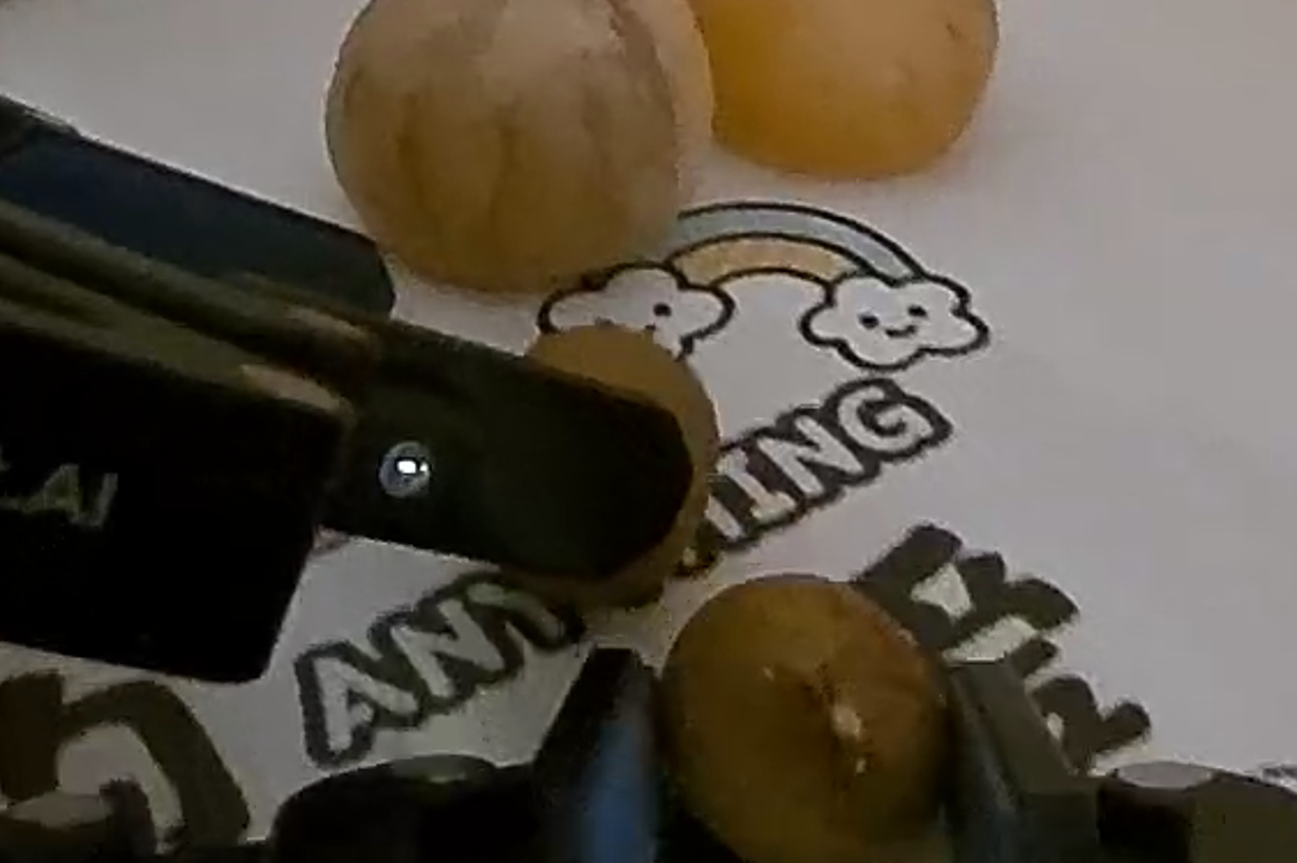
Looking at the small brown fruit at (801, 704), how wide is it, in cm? 2.5 cm
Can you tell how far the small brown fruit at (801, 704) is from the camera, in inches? 5.2 in
